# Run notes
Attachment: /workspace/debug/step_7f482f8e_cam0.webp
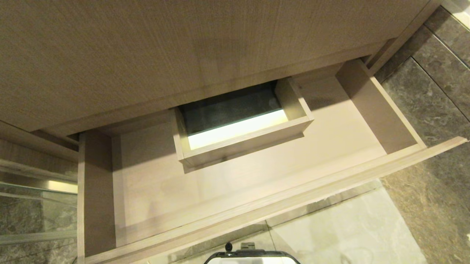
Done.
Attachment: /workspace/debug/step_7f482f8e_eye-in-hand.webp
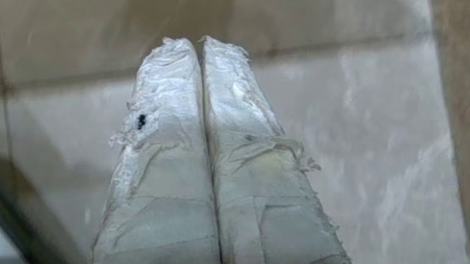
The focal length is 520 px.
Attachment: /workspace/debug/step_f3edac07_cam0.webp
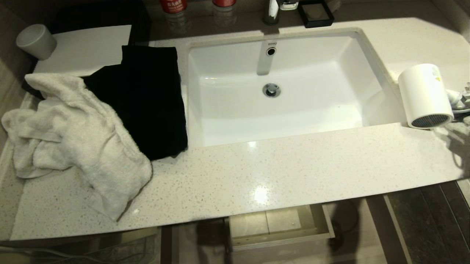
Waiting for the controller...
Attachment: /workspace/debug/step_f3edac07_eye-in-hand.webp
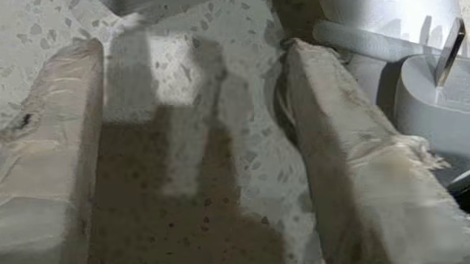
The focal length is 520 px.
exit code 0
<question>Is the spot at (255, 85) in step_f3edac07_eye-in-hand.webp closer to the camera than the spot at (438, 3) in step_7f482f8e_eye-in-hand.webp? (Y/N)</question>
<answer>Y</answer>
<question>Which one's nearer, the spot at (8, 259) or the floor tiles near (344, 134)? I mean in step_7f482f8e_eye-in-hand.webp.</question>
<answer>the spot at (8, 259)</answer>
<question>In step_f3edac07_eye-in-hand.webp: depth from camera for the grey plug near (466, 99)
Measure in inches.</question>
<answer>about 5.4 inches</answer>
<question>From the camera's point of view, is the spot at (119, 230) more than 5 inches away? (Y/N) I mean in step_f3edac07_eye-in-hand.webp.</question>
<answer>Y</answer>
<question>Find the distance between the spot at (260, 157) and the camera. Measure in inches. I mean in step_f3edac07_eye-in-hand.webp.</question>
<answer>about 7.6 inches</answer>
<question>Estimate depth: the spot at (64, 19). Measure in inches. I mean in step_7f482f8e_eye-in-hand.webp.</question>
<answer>about 24.3 inches</answer>
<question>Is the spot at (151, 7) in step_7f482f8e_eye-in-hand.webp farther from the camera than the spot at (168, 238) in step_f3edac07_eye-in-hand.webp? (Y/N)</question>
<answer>Y</answer>
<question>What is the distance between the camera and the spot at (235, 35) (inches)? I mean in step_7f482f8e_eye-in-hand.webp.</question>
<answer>about 25.4 inches</answer>
